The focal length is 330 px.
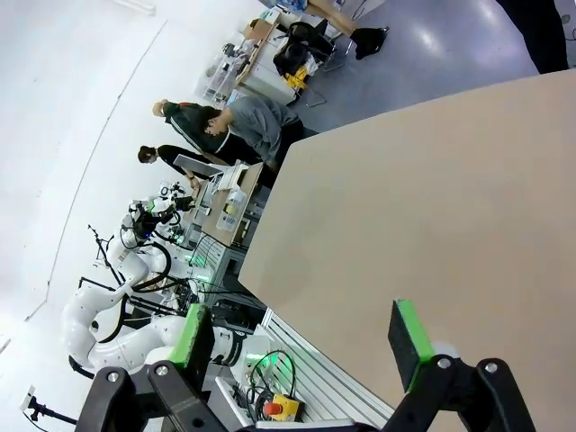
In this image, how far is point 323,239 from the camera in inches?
32.70

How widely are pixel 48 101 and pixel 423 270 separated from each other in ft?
14.784

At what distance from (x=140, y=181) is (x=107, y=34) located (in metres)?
2.058

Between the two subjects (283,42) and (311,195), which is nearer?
(311,195)

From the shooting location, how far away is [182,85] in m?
3.852

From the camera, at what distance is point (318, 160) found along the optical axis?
1.035 meters

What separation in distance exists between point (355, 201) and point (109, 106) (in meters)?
3.929

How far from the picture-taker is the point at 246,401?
1.100 meters

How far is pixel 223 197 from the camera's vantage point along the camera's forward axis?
8.222 ft

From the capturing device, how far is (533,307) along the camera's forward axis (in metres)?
0.321

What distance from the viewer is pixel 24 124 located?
3042 mm

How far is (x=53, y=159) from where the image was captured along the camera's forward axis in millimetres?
3327

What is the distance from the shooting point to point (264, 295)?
1010 millimetres

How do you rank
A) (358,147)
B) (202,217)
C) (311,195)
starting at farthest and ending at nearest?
1. (202,217)
2. (311,195)
3. (358,147)

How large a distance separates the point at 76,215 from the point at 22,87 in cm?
191.7

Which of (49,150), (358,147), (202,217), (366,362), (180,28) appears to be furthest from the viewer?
(180,28)

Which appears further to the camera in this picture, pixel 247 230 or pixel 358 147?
pixel 247 230

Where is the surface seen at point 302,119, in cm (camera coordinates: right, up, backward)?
(17.7, 127.7, -391.6)

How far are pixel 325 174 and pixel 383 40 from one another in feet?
8.677

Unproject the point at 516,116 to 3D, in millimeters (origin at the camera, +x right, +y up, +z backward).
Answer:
(381, 177, -431)

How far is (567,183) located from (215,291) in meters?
2.154

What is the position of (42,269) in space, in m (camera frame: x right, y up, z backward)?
(-3.311, -0.641, -3.465)

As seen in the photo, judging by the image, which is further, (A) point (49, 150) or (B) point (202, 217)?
(A) point (49, 150)
